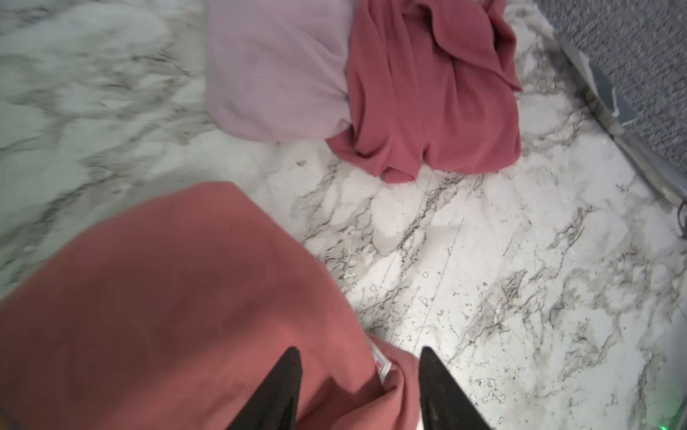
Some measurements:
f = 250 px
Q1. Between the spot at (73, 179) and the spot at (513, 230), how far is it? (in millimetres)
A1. Around 400 millimetres, point to point.

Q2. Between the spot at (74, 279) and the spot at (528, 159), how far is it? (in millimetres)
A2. Around 424 millimetres, point to point.

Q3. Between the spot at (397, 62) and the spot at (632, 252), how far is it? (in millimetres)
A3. Around 368 millimetres, point to point.

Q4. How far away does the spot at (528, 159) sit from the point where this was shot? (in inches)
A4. Roughly 11.6 inches.

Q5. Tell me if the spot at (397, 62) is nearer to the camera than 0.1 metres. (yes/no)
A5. no

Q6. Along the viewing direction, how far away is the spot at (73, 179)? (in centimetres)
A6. Roughly 19.9 centimetres from the viewpoint.

